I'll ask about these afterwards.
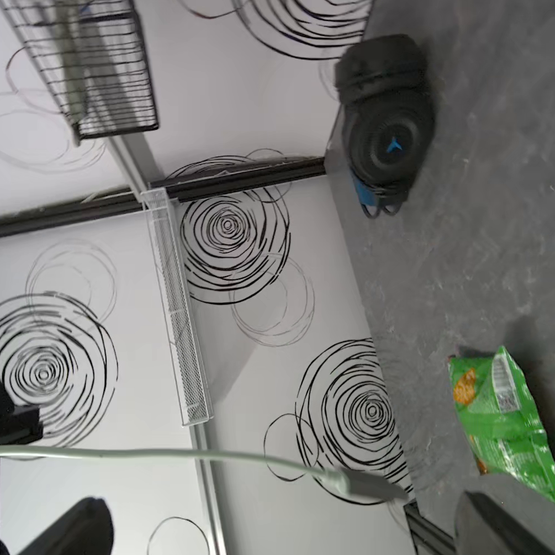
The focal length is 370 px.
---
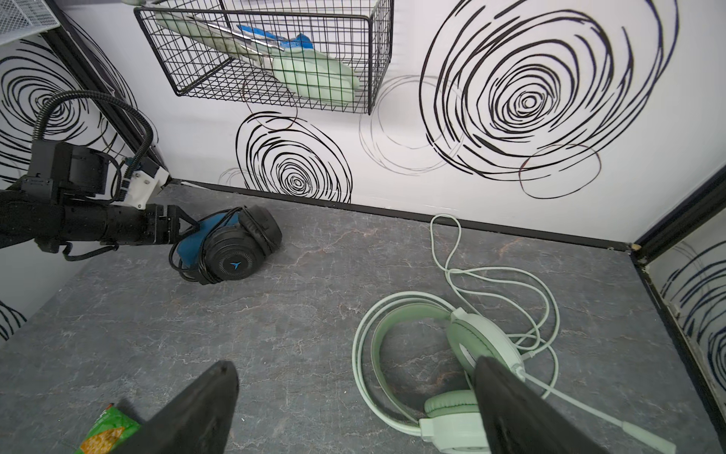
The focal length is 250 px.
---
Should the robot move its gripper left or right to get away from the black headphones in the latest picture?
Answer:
Right.
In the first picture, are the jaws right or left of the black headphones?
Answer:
Left.
